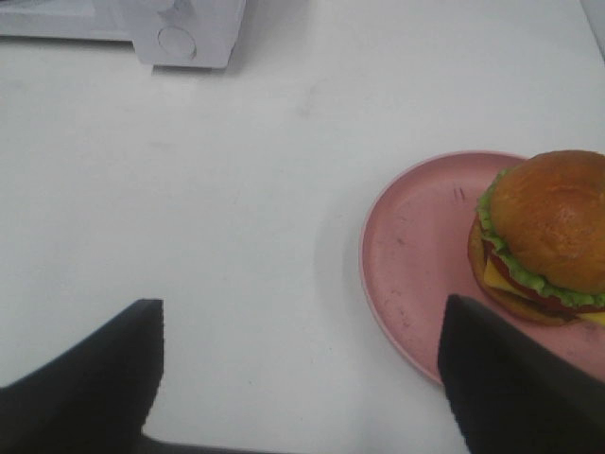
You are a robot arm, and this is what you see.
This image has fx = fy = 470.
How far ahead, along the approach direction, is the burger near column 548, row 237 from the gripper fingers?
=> 0.164 m
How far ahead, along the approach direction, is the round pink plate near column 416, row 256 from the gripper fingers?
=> 0.236 m
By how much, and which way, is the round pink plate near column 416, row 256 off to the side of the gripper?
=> 0.096 m right
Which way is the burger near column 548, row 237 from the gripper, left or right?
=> right
